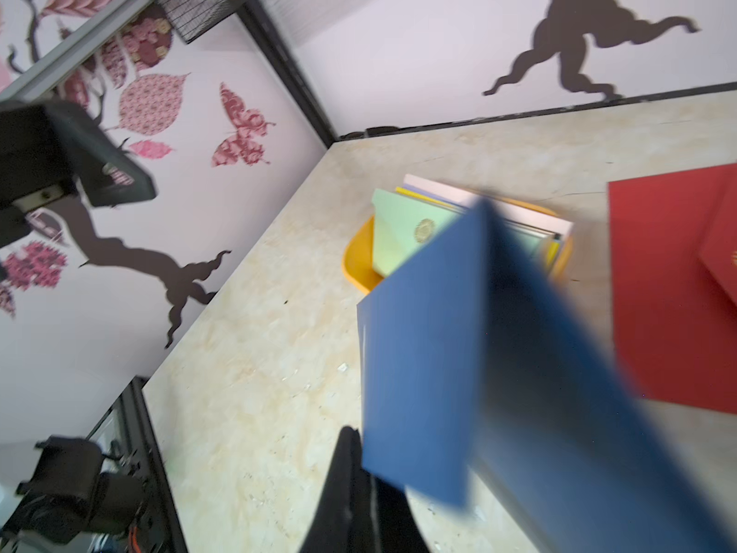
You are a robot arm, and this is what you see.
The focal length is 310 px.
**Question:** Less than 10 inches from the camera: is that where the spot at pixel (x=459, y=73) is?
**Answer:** no

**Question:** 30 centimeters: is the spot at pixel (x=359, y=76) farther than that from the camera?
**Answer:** yes

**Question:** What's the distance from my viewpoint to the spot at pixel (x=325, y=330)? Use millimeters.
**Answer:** 456 millimeters

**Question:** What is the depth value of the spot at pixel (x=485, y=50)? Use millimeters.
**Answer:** 491 millimeters

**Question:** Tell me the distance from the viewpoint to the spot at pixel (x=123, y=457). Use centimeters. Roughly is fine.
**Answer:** 53 centimeters

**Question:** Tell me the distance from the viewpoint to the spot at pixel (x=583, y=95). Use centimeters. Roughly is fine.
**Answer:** 46 centimeters

